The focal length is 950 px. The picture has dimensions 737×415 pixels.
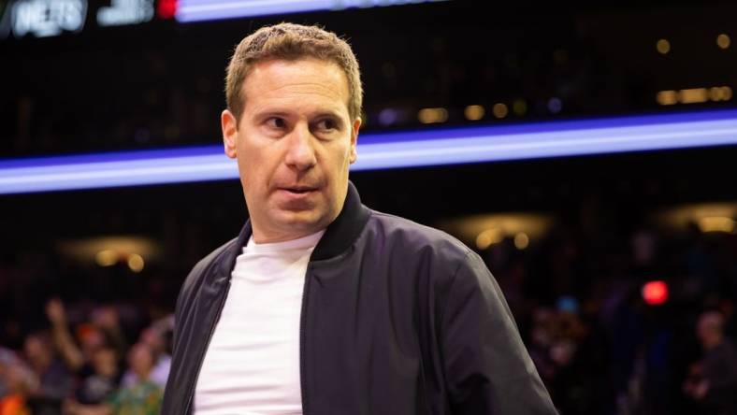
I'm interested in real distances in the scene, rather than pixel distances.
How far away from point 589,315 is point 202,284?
4415 mm

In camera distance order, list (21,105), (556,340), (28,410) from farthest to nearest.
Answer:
(21,105) > (28,410) > (556,340)

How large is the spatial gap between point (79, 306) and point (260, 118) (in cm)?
806

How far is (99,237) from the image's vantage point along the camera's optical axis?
39.4ft

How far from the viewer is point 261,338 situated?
5.61ft

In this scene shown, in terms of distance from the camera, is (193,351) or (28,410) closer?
(193,351)

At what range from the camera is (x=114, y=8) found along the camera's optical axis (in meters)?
7.36

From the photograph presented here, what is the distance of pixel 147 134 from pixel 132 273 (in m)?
2.39

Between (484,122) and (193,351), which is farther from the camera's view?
(484,122)

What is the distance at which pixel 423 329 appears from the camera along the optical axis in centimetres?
160

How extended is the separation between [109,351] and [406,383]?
18.1ft

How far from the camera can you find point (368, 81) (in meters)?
9.95

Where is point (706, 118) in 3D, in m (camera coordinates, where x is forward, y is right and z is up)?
(6.68, 2.39, 0.63)

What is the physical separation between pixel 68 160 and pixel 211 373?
655cm

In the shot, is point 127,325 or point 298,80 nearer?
point 298,80

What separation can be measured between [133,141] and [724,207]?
222 inches

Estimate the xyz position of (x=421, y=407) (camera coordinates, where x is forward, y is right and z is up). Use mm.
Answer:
(1557, 87, -330)

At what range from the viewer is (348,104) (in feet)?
5.82

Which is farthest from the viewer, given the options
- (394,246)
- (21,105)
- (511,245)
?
(21,105)

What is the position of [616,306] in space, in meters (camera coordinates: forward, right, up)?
(6.32, 1.66, -0.66)

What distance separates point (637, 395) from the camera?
5.71 m

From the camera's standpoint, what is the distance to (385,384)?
1553mm

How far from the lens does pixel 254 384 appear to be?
5.45 ft
